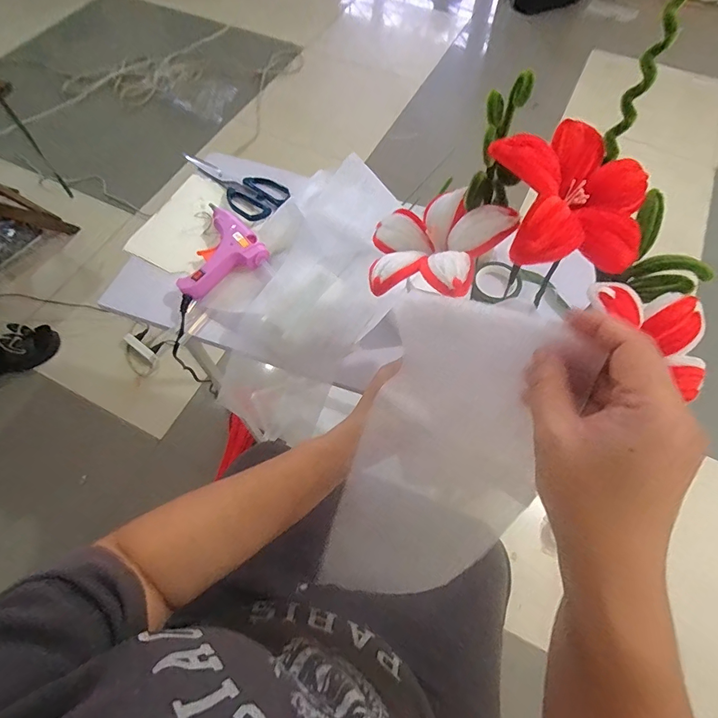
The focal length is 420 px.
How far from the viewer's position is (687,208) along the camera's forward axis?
2.088 metres

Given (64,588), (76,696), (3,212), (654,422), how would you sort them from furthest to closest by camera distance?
(3,212)
(64,588)
(76,696)
(654,422)

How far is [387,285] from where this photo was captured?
0.291 meters

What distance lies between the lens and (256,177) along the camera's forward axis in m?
0.565

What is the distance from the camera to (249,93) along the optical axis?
5.629ft

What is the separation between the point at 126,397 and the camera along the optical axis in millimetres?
1123

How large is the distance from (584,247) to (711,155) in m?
2.428

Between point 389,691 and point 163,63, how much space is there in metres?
2.182

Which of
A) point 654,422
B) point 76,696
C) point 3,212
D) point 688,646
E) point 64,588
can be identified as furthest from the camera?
point 3,212

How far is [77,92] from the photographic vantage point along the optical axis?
1.651 metres

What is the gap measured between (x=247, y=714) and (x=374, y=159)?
1676mm

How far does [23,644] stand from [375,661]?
0.837 ft

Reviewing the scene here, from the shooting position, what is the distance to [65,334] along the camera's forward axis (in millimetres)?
1255

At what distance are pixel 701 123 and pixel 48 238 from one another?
2799 millimetres

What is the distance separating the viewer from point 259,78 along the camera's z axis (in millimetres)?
1712

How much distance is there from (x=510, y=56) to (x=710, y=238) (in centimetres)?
130.9

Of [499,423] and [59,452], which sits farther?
[59,452]

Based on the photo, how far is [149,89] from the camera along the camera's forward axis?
162.2 cm

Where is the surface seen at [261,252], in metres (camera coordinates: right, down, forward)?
(-0.112, -0.123, 0.481)

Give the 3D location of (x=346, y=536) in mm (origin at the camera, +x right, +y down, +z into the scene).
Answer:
(-11, 153, 362)

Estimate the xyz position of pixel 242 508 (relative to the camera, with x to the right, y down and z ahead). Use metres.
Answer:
(-0.094, 0.121, 0.337)

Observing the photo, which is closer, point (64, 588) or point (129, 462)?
point (64, 588)

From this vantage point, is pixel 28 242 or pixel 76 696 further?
pixel 28 242
